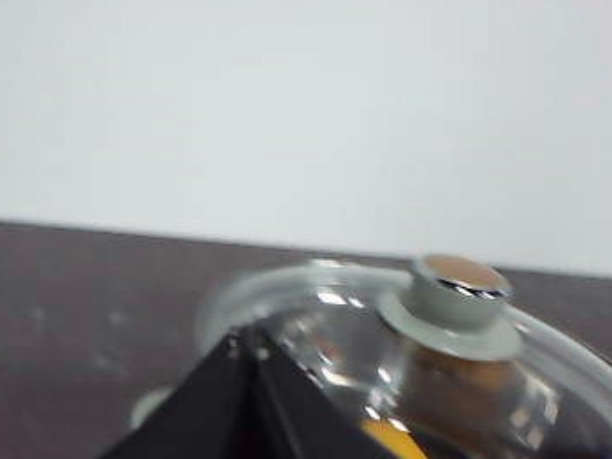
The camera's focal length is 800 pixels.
What planar nudge makes the fingers point straight at the lid located at 445,359? (Unit: cm)
Right 9.0 centimeters, down 12.5 centimeters

how much further forward from the gripper tips to the lid located at 445,359
(Unit: cm)
Around 19.6 centimeters

